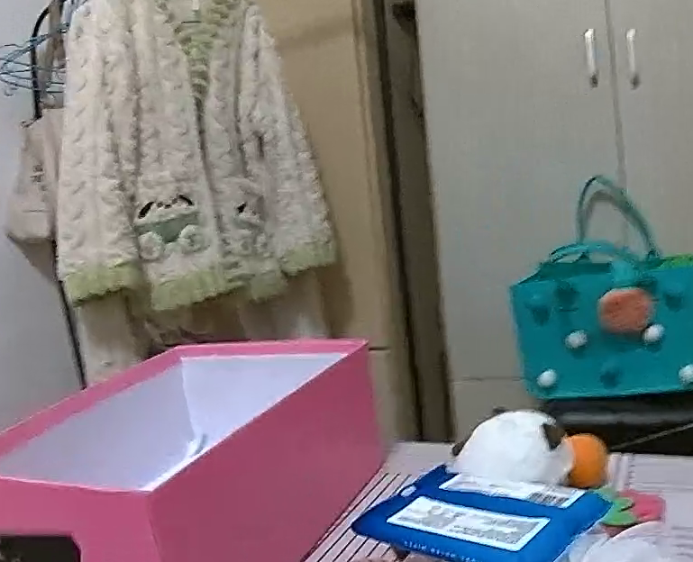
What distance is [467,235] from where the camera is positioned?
124.6 centimetres

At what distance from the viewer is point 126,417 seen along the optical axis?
0.564 metres

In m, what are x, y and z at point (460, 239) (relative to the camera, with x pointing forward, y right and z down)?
(1.253, 0.211, -0.080)

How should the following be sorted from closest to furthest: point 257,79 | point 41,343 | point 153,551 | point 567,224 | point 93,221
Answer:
point 153,551
point 93,221
point 567,224
point 257,79
point 41,343

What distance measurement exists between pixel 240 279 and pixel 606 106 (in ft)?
2.393

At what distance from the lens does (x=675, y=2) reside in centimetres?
102.3

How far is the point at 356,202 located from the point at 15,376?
94.9 cm

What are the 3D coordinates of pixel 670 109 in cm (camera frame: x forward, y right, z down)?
(105.6, 54.1, -32.4)

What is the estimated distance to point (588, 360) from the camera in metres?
1.007

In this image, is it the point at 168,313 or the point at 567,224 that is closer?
the point at 567,224

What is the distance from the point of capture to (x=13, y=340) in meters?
1.564

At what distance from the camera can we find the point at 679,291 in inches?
36.82

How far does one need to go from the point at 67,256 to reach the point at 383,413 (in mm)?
801

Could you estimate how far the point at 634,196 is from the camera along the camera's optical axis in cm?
110.4

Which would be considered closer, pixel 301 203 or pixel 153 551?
pixel 153 551

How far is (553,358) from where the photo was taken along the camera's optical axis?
1.030m

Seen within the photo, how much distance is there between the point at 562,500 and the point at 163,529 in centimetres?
20.9

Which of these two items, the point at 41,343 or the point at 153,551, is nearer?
the point at 153,551

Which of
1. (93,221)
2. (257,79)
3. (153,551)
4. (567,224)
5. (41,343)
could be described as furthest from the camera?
(41,343)

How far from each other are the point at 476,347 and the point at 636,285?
38.5 cm

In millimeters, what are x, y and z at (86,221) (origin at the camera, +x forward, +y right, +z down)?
(1059, -432, -115)

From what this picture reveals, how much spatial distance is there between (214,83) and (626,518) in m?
1.138

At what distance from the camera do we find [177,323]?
1.616 meters
